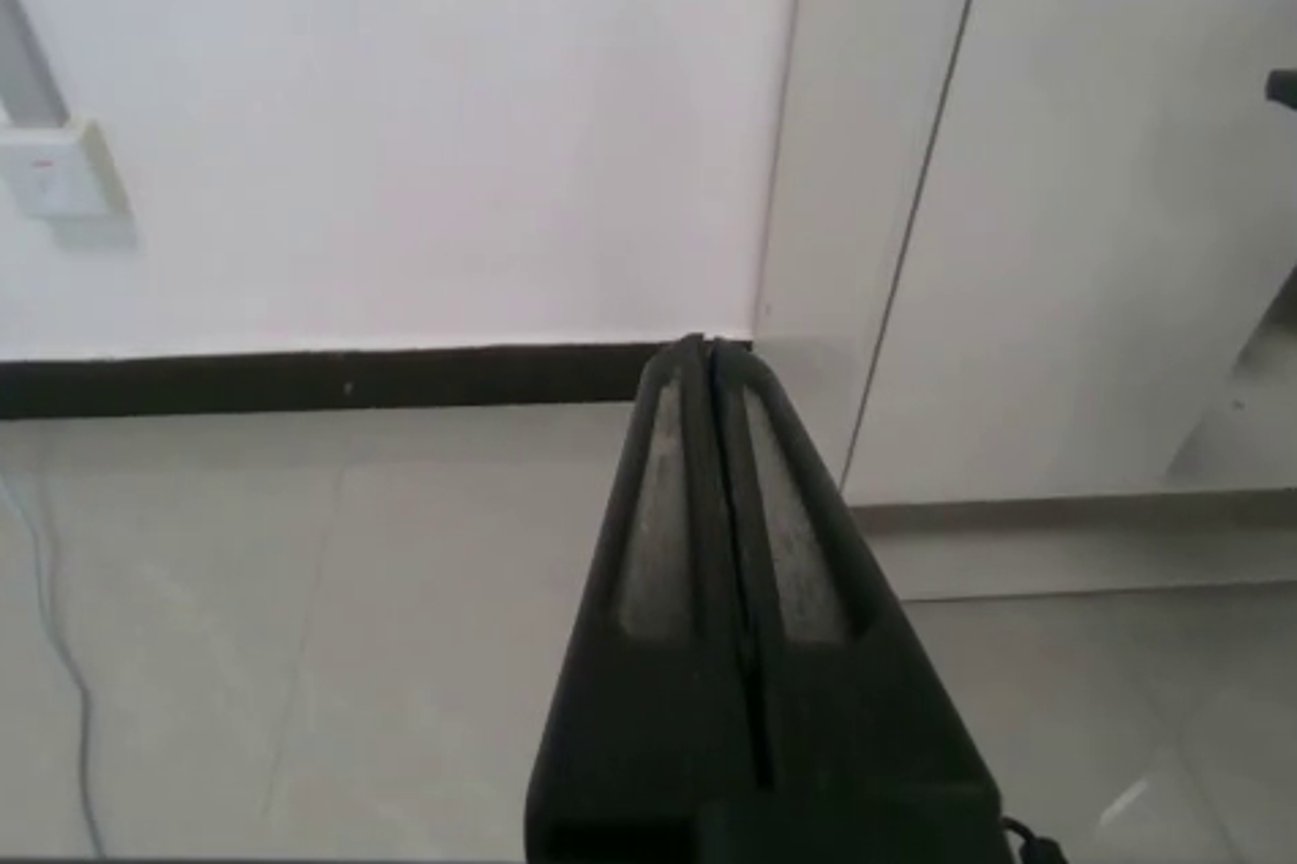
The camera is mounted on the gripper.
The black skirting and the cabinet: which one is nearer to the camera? The cabinet.
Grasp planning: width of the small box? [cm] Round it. About 5 cm.
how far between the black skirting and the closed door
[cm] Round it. About 53 cm.
